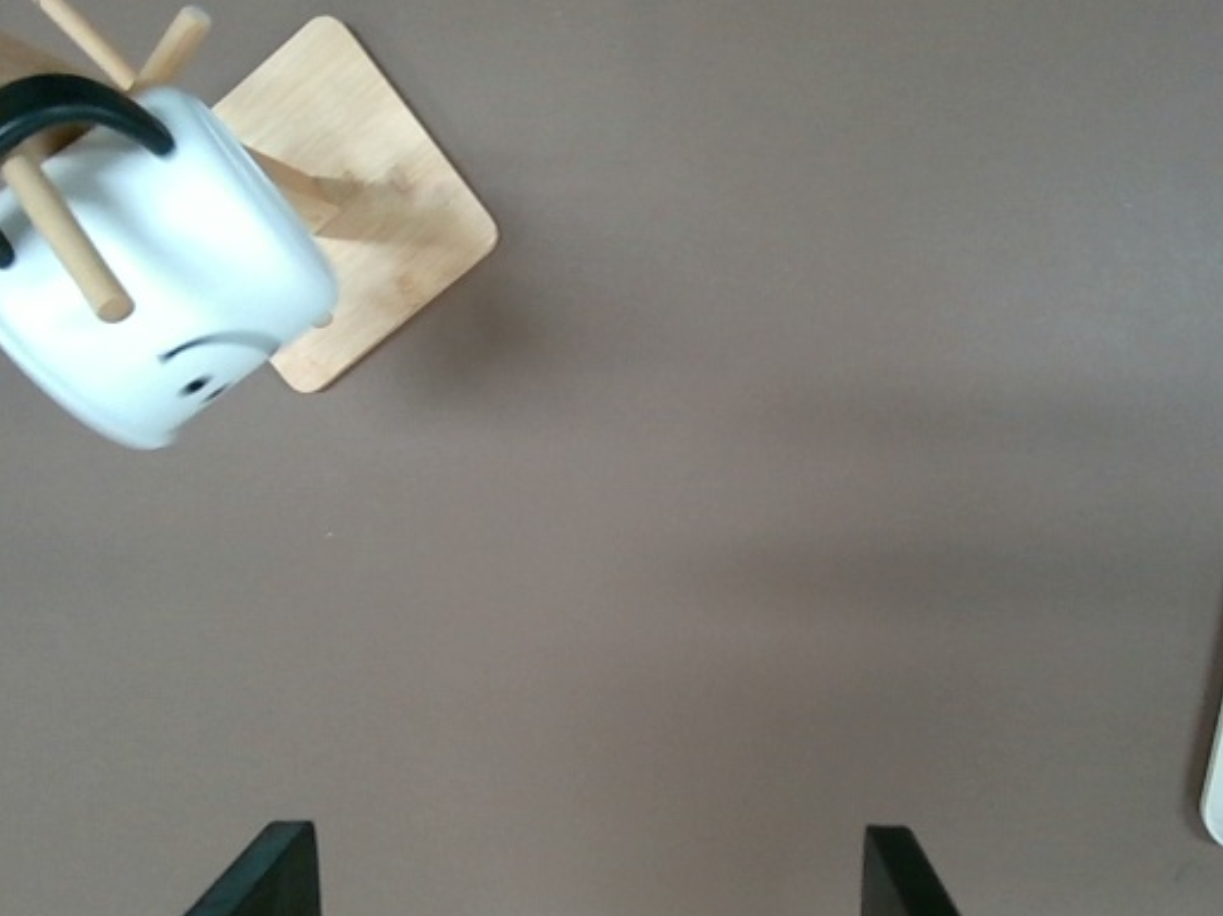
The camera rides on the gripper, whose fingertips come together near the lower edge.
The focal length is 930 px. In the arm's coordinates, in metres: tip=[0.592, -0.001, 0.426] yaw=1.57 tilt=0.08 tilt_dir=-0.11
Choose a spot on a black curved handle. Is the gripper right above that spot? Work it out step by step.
Black curved handle: pixel (32, 105)
Spot straight below the gripper: (640, 511)
Gap right in the image ≈ -0.154 m
Gap up in the image ≈ 0.163 m
Image right, in the arm's axes = (cos(yaw), sin(yaw)) = (cos(1.57), sin(1.57)) = (0.001, 1.000)
Image up, in the arm's axes = (-sin(yaw), cos(yaw)) = (-1.000, 0.001)
Move = gap right × image right + gap up × image up = -0.154 × (0.001, 1.000) + 0.163 × (-1.000, 0.001) = (-0.163, -0.154) m
Goal = tip + move = (0.592, -0.001) + (-0.163, -0.154) = (0.429, -0.155) m
Distance to move = √((-0.163)² + (-0.154)²) = 0.224 m
Lined up (within 0.02 m)? 0.224 ≥ 0.02, so no
